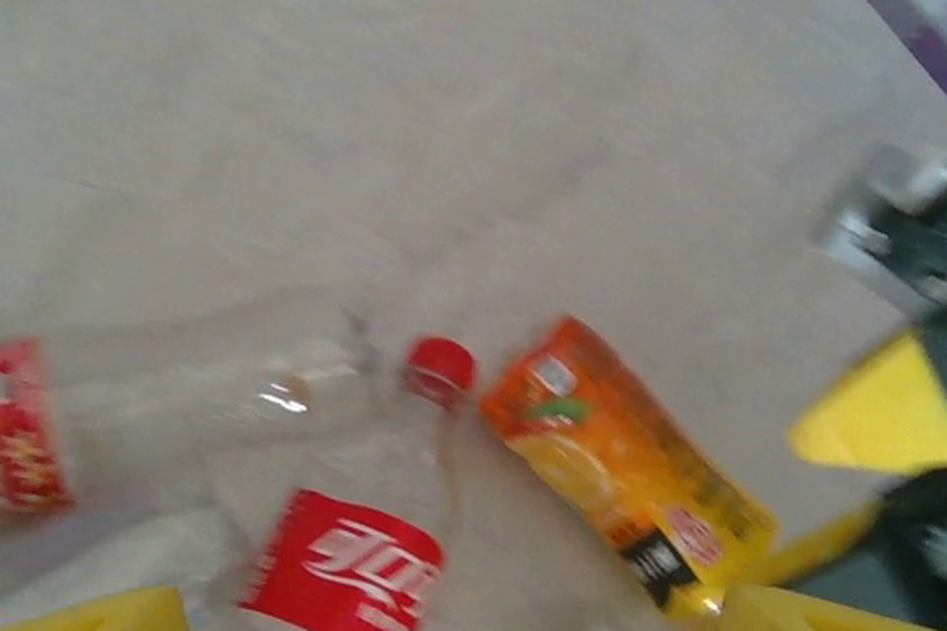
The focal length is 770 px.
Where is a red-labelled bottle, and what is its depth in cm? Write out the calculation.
Location: (344, 580)
Opposite edges: (261, 554), (425, 613)
Size in the image = √((425 − 261)² + (613 − 554)²) = 174 px
Physical size ≈ 5.9 cm
Distance = focal length × physical size / size in the image = 770 × 5.9 / 174 = 26.1 cm
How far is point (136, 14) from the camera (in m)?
0.402
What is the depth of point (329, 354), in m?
0.297
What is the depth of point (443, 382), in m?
0.310
